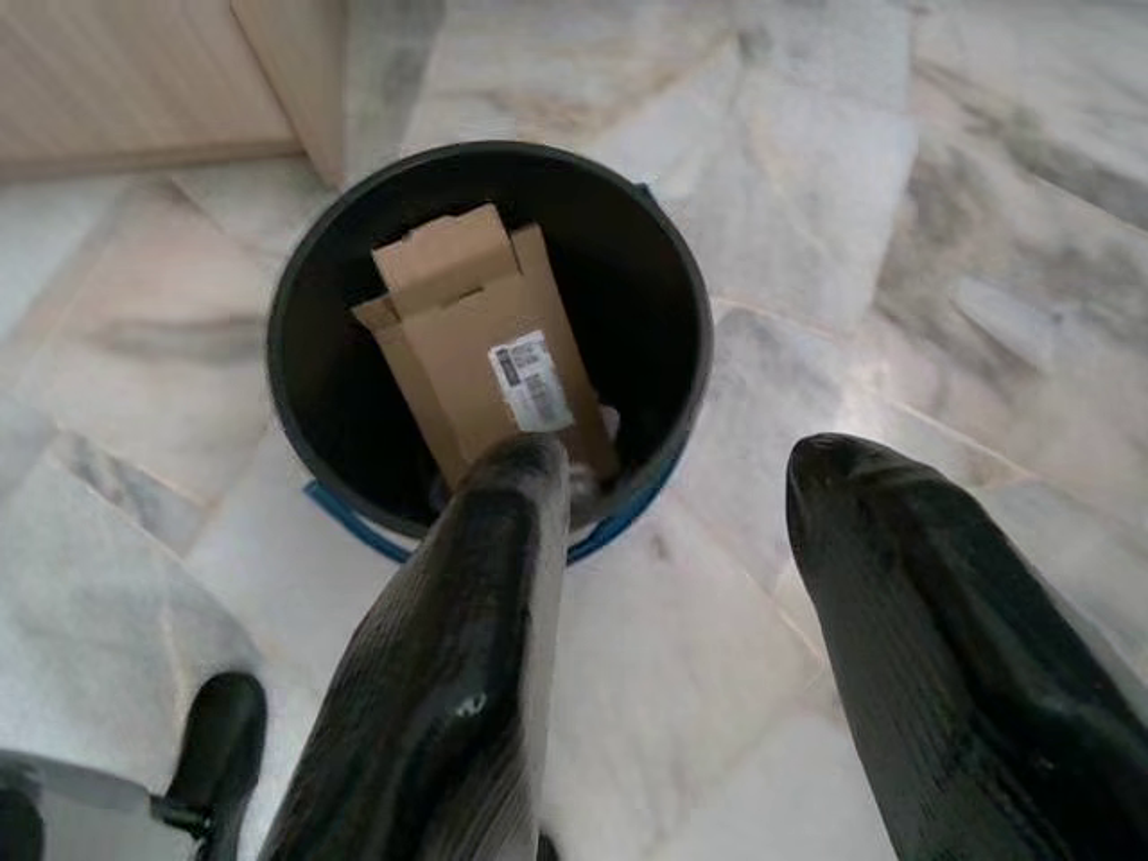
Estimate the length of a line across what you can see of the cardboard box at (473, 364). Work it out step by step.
Real size: about 14.7 cm
Opposite edges: (402, 389), (570, 332)
Apparent size = sqrt((570 - 402)^2 + (389 - 332)^2) = 177 px
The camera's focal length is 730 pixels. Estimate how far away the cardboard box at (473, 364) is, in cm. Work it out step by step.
Distance from the camera = focal length * real size / apparent size = 730 * 14.7 / 177 = 60.6 cm
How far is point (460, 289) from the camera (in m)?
0.569
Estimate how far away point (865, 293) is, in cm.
79.4
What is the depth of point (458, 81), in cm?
88.2
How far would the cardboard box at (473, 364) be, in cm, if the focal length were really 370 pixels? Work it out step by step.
Distance from the camera = focal length * real size / apparent size = 370 * 14.7 / 177 = 30.7 cm
